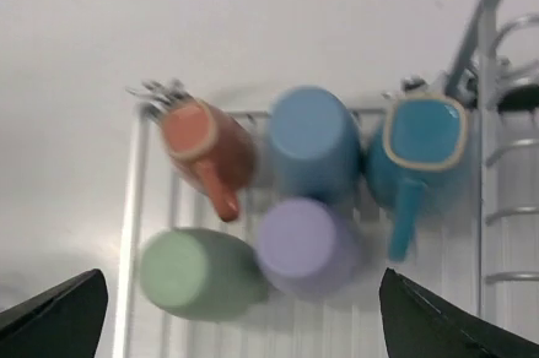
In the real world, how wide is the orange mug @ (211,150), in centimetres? 6.0 centimetres
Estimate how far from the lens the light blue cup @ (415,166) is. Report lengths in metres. 0.303 metres
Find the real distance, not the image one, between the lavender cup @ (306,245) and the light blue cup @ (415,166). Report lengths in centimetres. 8.5 centimetres
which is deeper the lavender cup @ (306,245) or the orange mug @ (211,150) the orange mug
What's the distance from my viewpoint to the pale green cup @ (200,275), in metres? 0.317 metres
